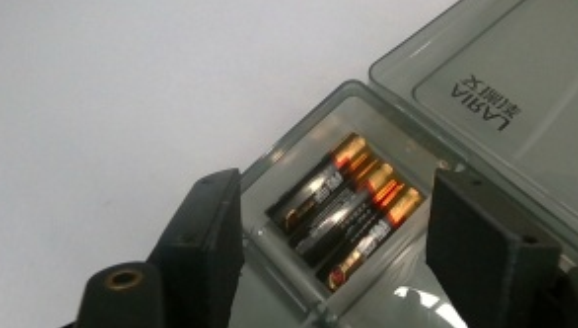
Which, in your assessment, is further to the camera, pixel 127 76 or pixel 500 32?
pixel 127 76

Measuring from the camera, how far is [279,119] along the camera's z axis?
199 mm

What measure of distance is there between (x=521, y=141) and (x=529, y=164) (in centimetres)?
1.1

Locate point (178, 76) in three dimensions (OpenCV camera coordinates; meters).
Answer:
(-0.056, -0.044, 0.220)

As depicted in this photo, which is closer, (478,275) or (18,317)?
(478,275)

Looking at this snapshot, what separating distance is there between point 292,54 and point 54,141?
12.7 centimetres

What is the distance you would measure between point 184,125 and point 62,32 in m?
0.105

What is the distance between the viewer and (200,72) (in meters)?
0.219

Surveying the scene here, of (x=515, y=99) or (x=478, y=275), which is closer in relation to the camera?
(x=478, y=275)

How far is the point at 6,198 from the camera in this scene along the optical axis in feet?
0.681

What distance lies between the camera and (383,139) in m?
0.175

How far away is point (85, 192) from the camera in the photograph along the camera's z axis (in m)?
0.201

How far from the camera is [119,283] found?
69 mm

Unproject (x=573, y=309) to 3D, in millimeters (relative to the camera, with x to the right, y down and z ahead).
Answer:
(43, 22, 63)

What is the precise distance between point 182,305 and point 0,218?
175 millimetres

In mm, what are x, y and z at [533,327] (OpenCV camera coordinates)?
(43, 28, 72)

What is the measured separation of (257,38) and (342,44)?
0.143ft

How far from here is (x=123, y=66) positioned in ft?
0.752

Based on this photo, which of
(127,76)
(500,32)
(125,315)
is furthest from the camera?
(127,76)

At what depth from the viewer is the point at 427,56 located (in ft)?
0.614

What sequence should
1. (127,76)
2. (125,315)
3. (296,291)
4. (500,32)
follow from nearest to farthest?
(125,315) < (296,291) < (500,32) < (127,76)

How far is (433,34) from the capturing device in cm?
19.1
